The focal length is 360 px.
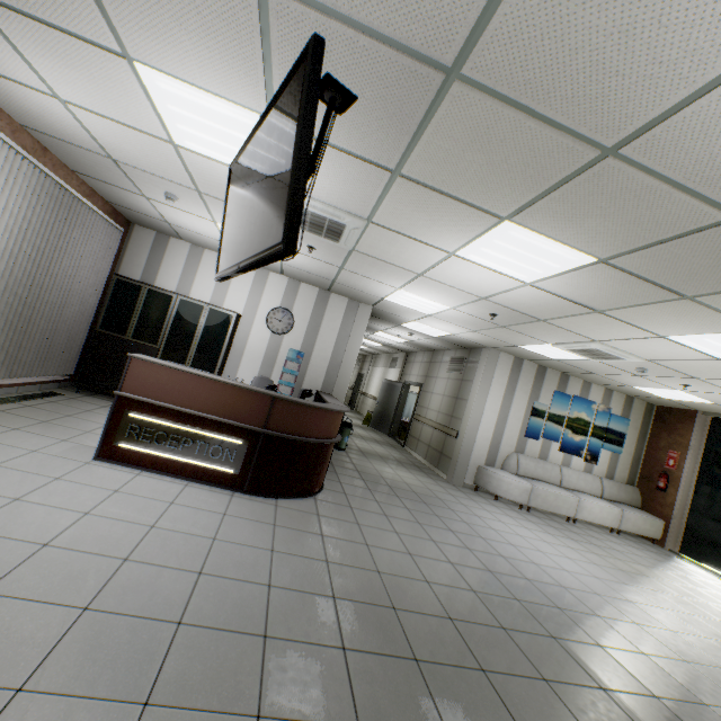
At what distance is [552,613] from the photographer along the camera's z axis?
3.55 meters

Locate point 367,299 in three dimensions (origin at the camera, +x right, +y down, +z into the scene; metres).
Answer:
(0.15, -1.25, 7.35)

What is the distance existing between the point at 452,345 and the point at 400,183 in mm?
7121

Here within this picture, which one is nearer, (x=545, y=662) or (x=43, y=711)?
(x=43, y=711)

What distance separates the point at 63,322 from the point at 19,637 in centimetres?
540

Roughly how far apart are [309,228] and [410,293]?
228 centimetres

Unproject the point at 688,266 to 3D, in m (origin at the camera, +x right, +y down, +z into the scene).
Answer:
(2.65, -0.76, 2.91)

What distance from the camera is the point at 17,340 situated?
16.1ft

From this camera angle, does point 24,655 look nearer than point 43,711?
No

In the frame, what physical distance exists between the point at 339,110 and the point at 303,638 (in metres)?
3.37

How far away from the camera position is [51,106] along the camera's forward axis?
3447mm

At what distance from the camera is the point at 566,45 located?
5.16ft

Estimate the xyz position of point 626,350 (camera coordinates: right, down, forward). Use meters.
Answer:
(4.13, -0.15, 5.59)

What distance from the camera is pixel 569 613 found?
3.66 metres

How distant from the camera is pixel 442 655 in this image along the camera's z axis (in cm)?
248

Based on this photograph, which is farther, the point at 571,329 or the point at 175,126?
the point at 571,329

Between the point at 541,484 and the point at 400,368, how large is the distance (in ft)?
24.6

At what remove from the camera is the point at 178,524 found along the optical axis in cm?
311

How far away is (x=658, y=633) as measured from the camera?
382 cm

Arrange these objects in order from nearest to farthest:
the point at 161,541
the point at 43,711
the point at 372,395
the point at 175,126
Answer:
the point at 43,711, the point at 161,541, the point at 175,126, the point at 372,395

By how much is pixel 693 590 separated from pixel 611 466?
12.3ft

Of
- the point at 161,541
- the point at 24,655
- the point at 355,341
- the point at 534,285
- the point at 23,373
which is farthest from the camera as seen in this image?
the point at 355,341

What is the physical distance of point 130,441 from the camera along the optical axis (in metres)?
3.92
